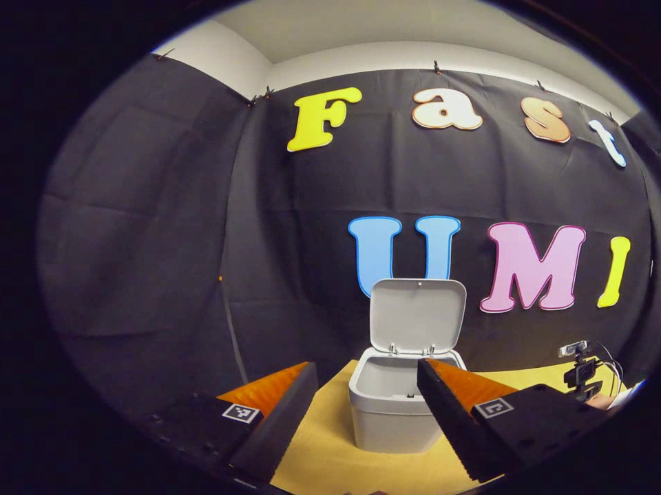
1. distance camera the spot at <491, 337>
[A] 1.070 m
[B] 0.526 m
[B]
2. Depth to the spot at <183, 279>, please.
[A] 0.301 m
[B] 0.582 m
[B]
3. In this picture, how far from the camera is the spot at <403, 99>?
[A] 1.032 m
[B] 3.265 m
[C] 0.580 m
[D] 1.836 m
[C]
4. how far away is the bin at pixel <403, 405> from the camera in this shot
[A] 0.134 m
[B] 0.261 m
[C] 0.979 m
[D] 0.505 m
[B]
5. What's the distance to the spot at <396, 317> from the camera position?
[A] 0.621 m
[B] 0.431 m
[B]
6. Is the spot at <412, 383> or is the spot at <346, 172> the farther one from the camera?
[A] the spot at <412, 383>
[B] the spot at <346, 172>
[B]
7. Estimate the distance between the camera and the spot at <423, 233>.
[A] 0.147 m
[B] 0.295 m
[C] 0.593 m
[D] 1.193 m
[C]
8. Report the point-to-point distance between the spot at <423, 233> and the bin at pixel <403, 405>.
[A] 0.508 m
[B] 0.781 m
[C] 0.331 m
[A]
